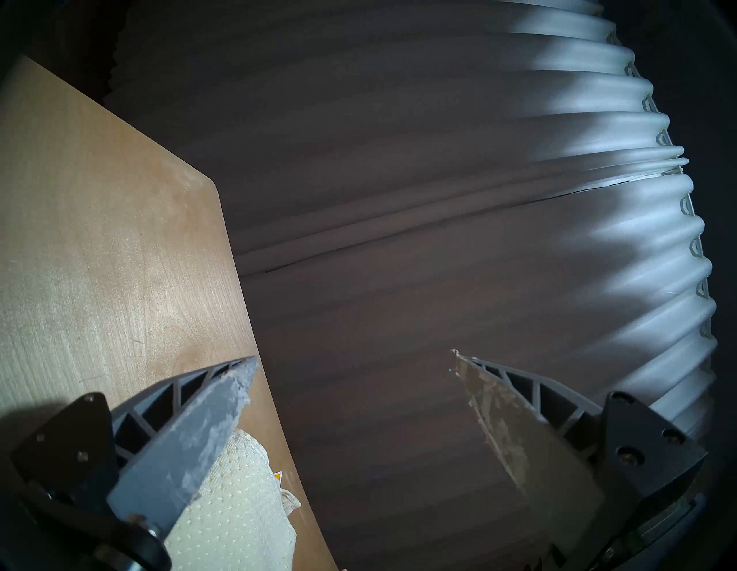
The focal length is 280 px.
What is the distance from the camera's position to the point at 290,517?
369 mm

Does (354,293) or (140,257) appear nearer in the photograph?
(140,257)

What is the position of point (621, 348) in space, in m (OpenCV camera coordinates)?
(1.116, 0.279, 1.031)

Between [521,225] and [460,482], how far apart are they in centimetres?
101.5

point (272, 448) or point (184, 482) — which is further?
point (272, 448)

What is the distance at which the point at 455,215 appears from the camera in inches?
39.49

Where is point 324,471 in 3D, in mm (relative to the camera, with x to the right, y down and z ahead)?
(-148, 700, 984)

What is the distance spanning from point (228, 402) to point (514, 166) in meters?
1.211

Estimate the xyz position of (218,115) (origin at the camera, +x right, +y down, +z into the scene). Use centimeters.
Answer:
(-54.4, -63.2, 95.7)

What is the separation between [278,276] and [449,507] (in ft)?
3.642

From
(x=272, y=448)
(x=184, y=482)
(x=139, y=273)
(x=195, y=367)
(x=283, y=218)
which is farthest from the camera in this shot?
(x=283, y=218)

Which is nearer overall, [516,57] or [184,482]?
[184,482]

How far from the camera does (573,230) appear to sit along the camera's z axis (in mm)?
1036

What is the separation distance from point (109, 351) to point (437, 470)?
1.137 metres

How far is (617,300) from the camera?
3.407 ft

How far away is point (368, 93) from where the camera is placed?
38.75 inches

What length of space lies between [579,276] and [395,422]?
92.1 cm

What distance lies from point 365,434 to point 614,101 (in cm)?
186.7

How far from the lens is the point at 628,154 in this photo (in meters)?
1.031

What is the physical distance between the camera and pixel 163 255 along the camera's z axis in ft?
0.893

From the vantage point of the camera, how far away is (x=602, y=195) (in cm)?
104.5

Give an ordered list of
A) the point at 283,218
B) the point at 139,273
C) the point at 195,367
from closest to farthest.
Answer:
the point at 139,273 < the point at 195,367 < the point at 283,218

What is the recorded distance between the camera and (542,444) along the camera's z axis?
0.205 ft
